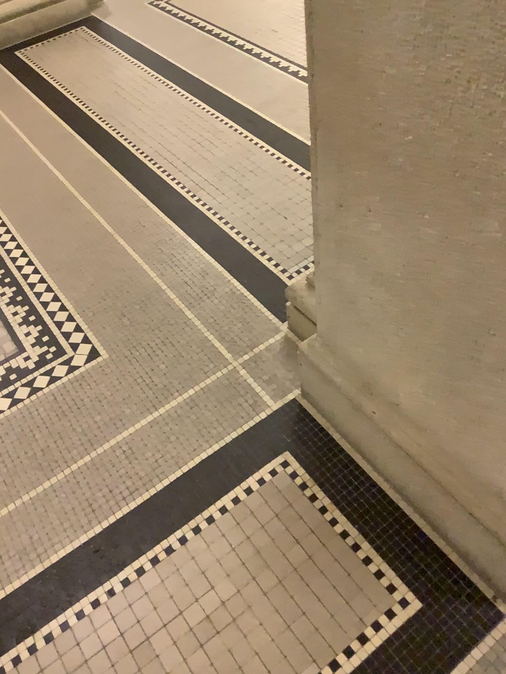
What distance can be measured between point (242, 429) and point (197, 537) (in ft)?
1.04

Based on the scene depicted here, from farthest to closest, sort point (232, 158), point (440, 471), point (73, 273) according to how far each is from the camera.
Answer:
point (232, 158) → point (73, 273) → point (440, 471)

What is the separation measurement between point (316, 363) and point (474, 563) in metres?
0.57

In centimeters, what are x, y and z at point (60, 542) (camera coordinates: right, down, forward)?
(-48, 53, 139)

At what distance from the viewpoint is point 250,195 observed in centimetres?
226

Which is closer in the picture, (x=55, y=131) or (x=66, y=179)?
(x=66, y=179)

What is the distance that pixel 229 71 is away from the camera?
9.86 feet

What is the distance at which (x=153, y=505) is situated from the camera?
56.6 inches

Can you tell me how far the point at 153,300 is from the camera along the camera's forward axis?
76.0 inches

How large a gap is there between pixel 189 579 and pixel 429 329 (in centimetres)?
81

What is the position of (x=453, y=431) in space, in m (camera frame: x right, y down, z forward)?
(0.39, 0.20, 1.08)

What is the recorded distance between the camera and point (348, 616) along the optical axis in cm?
122

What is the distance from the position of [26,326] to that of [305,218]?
3.51 ft

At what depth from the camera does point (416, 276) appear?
93 cm

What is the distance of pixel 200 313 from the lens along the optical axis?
187 cm

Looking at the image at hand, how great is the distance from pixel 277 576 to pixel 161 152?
1930 mm

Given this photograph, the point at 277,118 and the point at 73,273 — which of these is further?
the point at 277,118

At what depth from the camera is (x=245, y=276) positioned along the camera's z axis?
1952 millimetres

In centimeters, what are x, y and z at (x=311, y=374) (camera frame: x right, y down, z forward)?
(16, 12, 149)

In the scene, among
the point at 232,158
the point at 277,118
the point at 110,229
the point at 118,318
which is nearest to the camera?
the point at 118,318

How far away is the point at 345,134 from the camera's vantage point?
2.92 ft

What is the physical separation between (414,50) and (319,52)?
0.64ft
